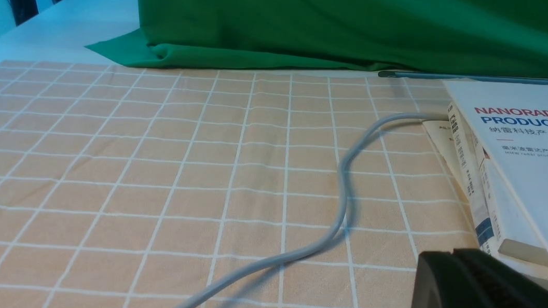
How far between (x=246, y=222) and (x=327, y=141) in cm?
13.0

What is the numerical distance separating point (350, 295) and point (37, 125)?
317 mm

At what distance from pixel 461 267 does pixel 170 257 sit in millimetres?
225

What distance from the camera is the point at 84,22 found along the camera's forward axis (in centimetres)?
64.6

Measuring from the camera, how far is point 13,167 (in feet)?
1.21

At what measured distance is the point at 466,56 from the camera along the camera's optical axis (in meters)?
0.58

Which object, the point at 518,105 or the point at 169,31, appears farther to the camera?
the point at 169,31

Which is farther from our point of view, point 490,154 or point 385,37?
point 385,37

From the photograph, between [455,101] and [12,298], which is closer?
[12,298]

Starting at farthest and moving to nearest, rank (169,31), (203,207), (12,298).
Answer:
(169,31)
(203,207)
(12,298)

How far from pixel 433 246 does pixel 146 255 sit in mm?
190

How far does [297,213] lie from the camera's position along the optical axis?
0.34 metres

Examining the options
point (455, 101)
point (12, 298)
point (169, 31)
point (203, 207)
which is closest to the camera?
point (12, 298)

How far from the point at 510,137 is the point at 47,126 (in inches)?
15.54

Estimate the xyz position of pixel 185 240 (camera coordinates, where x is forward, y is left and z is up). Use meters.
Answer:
(0.310, 0.059, -0.057)

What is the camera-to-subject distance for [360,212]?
13.46 inches

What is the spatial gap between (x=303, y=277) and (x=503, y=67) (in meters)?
0.44

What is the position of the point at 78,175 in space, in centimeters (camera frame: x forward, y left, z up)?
(36.5, 15.2, -1.6)

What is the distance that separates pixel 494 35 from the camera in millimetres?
559

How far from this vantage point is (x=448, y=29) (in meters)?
0.55

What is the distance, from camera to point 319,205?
0.35 m

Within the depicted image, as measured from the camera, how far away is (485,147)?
360 mm

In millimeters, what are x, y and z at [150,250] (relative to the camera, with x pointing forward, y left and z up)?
(301, 80, -62)
